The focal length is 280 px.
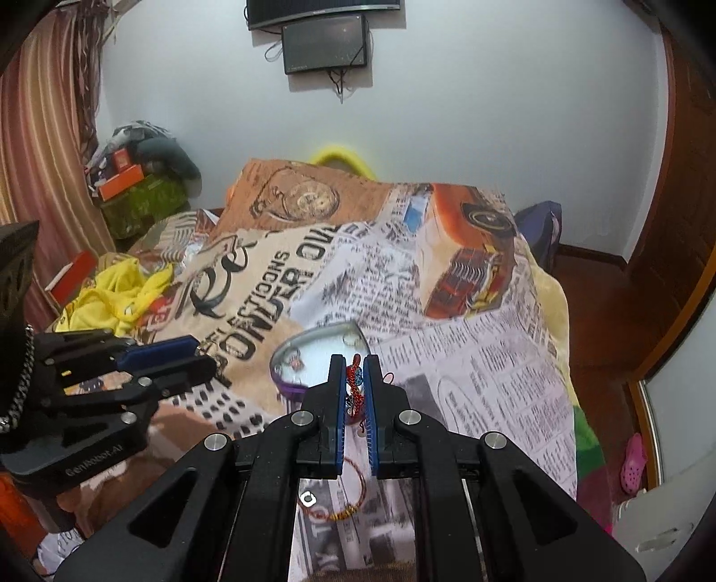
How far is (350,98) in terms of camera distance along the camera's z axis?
42.86 inches

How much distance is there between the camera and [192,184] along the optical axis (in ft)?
4.930

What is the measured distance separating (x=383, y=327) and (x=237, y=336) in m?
0.164

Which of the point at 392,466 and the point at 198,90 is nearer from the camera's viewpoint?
the point at 392,466

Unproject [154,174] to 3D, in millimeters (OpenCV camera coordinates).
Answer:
(-1134, -705, 1198)

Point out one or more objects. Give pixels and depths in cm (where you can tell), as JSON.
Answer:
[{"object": "thin copper bangle", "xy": [339, 511]}, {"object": "red cord bracelet", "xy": [355, 384]}, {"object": "jewelry box", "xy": [313, 353], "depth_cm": 27.3}]

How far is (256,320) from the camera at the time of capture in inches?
11.98

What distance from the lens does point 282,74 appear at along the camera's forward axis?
1026 mm

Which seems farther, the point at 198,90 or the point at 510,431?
the point at 198,90

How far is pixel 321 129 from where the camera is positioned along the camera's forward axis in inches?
47.98

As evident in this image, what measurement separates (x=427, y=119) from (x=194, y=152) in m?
1.360

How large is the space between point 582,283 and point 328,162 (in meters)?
1.624

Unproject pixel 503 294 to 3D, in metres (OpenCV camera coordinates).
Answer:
(0.222, -0.003, 0.355)

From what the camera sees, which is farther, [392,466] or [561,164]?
[561,164]

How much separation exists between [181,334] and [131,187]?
1.412 meters

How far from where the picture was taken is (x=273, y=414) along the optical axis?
243mm

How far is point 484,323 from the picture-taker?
31.3 centimetres

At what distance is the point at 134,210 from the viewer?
1.159 meters
